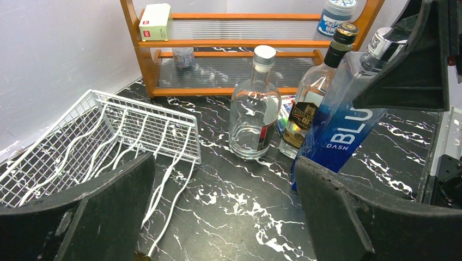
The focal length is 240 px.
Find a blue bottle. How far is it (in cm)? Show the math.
Location: (342, 125)
Edge pixels: (324, 98), (375, 123)
Apparent size = √((375 - 324)² + (123 - 98)²) = 57 px
Real size ≈ 7.2 cm
Distance from the camera = focal length · real size / apparent size = 240 · 7.2 / 57 = 30.3 cm
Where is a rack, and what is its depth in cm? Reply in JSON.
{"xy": [201, 30], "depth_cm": 55.1}
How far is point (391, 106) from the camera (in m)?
0.237
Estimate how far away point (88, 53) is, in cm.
54.0
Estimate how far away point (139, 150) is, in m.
0.510
